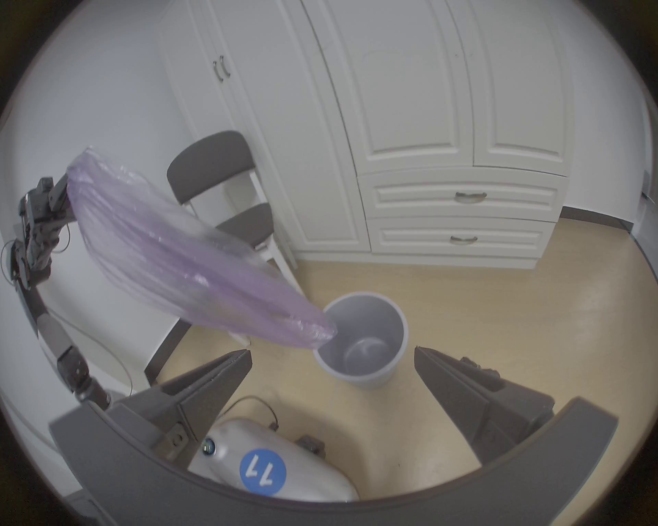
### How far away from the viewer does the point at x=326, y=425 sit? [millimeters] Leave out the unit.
420

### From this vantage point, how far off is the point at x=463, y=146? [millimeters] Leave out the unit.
398

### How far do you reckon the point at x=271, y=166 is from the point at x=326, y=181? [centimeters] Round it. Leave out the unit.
26

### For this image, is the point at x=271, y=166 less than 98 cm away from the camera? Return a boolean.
true

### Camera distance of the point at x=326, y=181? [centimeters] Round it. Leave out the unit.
66

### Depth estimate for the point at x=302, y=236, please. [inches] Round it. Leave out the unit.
37

